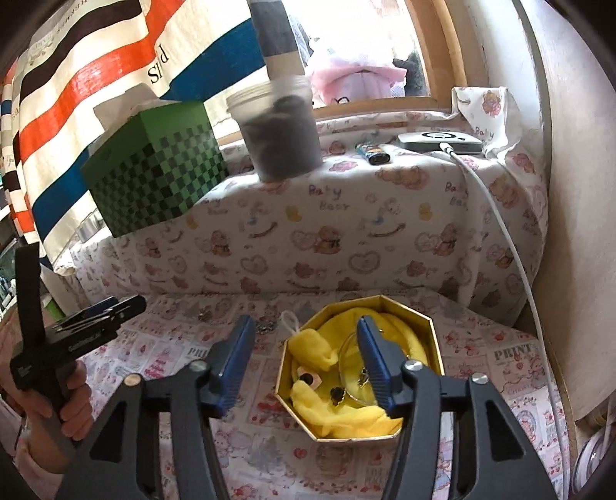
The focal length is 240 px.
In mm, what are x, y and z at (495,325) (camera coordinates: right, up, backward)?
(212, -74, -194)

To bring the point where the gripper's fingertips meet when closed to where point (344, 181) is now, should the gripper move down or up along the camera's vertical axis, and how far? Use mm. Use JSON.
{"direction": "up", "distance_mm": 107}

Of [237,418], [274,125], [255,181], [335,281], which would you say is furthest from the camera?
[335,281]

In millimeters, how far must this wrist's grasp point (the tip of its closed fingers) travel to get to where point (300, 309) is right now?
147

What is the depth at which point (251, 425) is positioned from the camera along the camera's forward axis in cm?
16.3

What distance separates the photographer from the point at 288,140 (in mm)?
210

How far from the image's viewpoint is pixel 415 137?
0.713ft

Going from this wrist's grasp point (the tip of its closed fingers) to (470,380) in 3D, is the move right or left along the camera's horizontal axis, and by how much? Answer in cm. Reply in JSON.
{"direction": "right", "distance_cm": 6.0}

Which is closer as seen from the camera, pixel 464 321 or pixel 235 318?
pixel 464 321

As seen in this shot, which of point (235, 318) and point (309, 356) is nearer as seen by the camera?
point (309, 356)

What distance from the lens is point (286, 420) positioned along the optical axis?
164 mm

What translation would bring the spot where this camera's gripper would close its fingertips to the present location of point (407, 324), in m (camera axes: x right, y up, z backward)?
(0.082, -0.016, -0.046)

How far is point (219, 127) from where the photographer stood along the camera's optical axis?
0.981 ft

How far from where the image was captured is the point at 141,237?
29.4 centimetres

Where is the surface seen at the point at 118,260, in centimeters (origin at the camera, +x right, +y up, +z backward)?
(-35.4, -0.1, -34.2)

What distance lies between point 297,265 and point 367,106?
0.255 meters

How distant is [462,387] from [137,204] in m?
0.334

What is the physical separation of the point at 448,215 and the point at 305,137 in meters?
0.163

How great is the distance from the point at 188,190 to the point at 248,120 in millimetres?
108

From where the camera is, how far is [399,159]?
0.200m

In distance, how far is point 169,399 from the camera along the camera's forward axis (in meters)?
0.061

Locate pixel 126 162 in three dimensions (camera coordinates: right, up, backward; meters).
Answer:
(-0.206, 0.112, -0.194)

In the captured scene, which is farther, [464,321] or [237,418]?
[464,321]

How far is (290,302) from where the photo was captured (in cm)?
28.5

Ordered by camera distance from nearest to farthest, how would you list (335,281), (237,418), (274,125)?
(237,418)
(274,125)
(335,281)

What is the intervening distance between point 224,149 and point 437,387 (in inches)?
14.33

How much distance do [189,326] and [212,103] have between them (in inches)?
12.31
